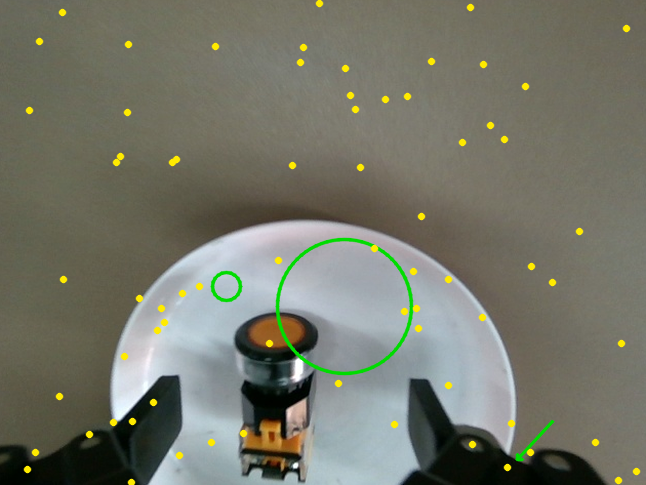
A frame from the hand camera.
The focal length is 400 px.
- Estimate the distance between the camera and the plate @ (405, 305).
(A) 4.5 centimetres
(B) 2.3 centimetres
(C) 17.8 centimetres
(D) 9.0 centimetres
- (C) 17.8 centimetres
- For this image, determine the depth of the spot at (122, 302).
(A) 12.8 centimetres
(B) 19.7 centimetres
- (B) 19.7 centimetres
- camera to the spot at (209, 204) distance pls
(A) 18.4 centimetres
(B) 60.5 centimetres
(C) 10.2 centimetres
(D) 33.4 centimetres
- (A) 18.4 centimetres
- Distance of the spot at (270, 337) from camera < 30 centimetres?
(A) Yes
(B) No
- (A) Yes
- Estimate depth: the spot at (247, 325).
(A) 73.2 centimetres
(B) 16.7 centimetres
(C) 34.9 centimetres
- (B) 16.7 centimetres
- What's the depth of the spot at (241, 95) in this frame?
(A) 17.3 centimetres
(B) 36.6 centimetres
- (A) 17.3 centimetres
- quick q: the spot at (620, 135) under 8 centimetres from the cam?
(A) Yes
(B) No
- (B) No
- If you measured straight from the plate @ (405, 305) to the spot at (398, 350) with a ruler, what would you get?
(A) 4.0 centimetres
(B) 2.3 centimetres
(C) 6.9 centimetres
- (B) 2.3 centimetres
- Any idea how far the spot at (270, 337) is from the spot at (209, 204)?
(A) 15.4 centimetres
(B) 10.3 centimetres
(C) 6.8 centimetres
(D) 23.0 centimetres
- (C) 6.8 centimetres
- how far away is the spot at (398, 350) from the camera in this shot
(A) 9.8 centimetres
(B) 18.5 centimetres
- (B) 18.5 centimetres
